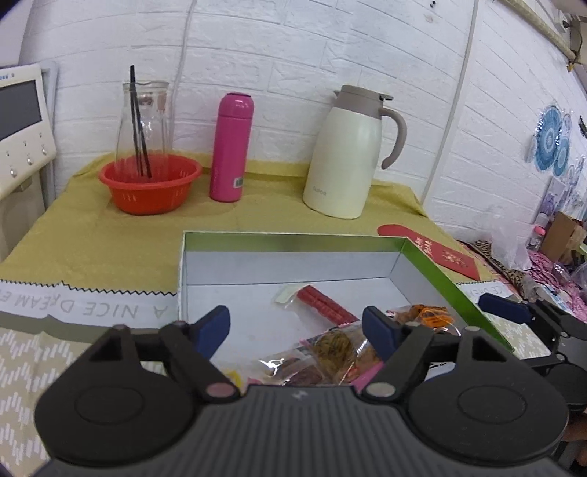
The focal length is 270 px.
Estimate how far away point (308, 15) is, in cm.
41.1
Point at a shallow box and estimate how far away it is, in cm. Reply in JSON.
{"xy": [294, 239], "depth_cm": 29.3}
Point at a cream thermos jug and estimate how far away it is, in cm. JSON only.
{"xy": [349, 154], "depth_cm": 48.8}
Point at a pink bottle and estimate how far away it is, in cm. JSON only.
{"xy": [231, 147], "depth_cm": 44.8}
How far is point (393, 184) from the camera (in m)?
0.671
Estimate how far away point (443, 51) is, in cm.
50.6
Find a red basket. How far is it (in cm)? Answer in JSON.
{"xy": [150, 187], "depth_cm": 34.5}
